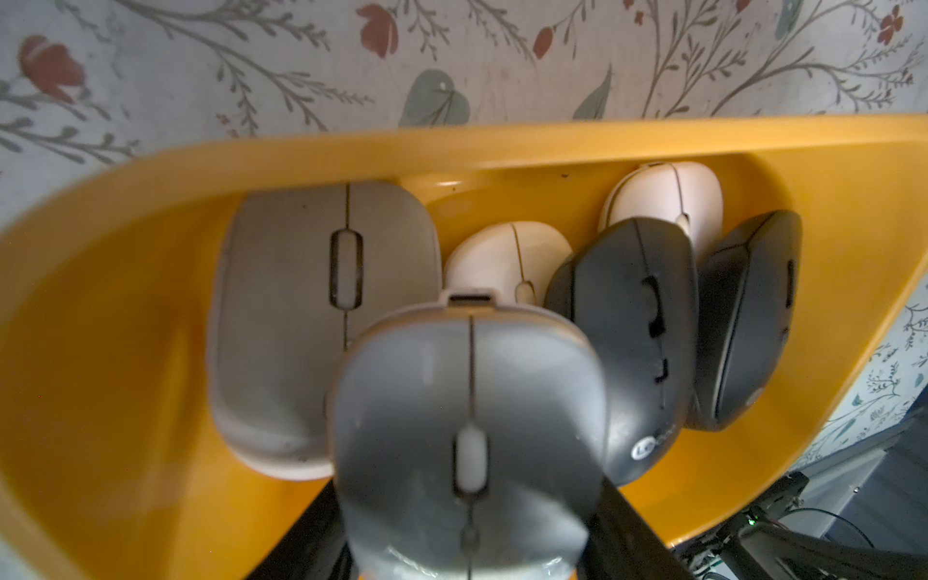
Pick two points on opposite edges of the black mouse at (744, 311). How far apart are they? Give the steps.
Real span ~ 7.4 cm
Edge pixels: (735, 418), (753, 217)
Span in the image = sqrt((753 - 735)**2 + (418 - 217)**2) = 202 px
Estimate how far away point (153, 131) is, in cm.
8.5
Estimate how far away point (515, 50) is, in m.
0.103
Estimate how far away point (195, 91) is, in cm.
8.5
